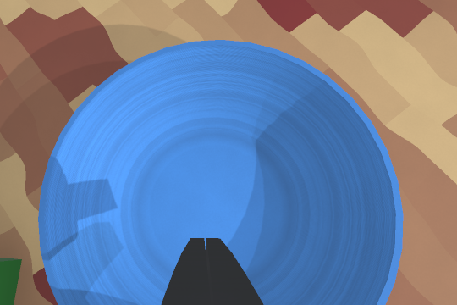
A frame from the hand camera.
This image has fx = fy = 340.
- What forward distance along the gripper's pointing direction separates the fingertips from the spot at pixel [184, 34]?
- 4.4 inches ahead.
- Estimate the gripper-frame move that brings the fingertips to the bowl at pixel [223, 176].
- Travel 0.5 inches to the right, 0.5 inches up and 2.1 inches forward.
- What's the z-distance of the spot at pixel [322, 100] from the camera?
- About 6.9 inches.
